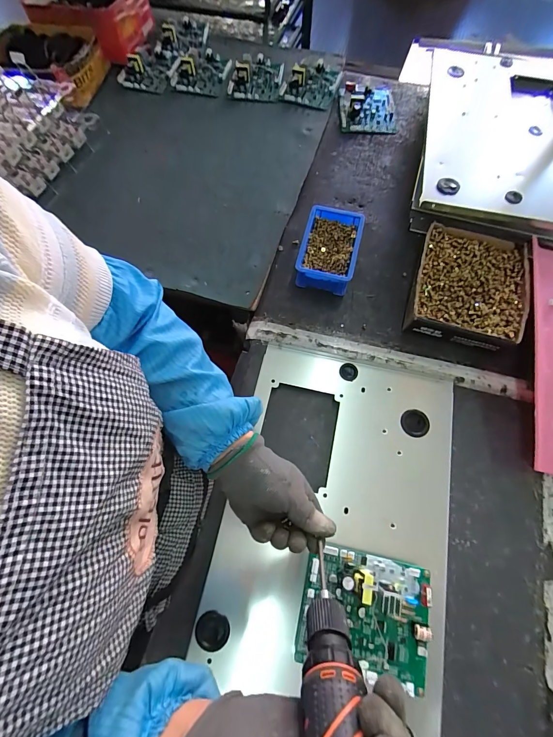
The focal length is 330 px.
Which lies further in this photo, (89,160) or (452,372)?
(89,160)

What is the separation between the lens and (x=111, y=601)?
218mm

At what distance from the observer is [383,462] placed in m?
0.49

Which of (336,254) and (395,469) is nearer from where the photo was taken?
(395,469)

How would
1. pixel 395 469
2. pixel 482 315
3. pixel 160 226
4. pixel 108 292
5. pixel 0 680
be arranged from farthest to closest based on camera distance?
1. pixel 160 226
2. pixel 482 315
3. pixel 395 469
4. pixel 108 292
5. pixel 0 680

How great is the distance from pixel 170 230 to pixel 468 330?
608mm

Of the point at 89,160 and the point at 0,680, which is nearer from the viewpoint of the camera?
the point at 0,680

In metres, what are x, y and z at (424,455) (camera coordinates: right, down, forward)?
(0.220, 0.129, 0.486)

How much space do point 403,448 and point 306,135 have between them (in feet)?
2.38

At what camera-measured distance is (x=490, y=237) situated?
0.59 m

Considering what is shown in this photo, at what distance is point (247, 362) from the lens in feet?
1.82

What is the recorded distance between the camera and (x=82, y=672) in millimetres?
200

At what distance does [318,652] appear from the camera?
0.710 ft

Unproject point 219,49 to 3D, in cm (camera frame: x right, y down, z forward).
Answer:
(-15.4, -85.6, 87.8)

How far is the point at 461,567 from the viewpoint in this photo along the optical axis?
0.45 metres

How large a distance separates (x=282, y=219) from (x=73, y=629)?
67.6 cm

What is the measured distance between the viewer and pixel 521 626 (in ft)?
1.41

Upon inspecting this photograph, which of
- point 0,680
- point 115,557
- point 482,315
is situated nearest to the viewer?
point 0,680

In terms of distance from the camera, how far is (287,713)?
0.21m

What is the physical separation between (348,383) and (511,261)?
37.5cm

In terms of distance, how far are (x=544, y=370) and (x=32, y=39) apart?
1.46 metres

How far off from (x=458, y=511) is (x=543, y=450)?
15.1 cm

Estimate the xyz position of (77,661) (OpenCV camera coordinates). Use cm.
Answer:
(-11.8, 17.4, 19.4)
